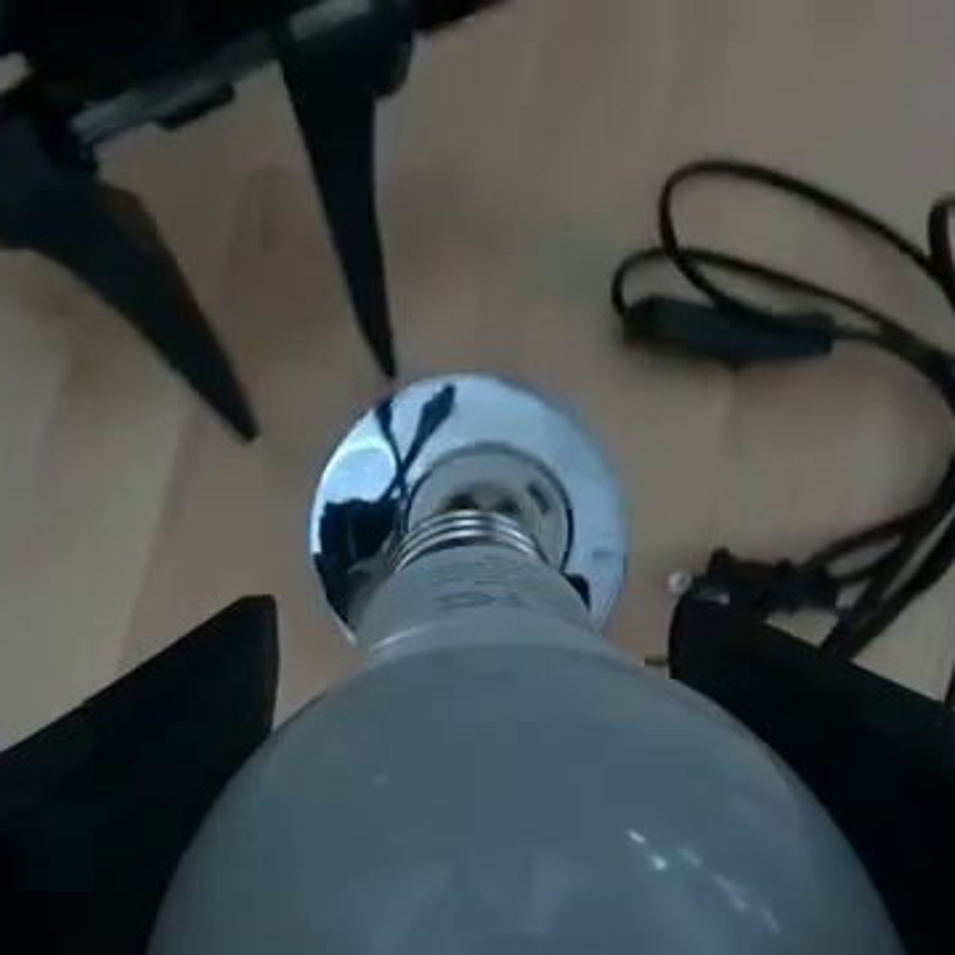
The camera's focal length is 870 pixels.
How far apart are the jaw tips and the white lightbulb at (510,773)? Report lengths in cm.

4.9

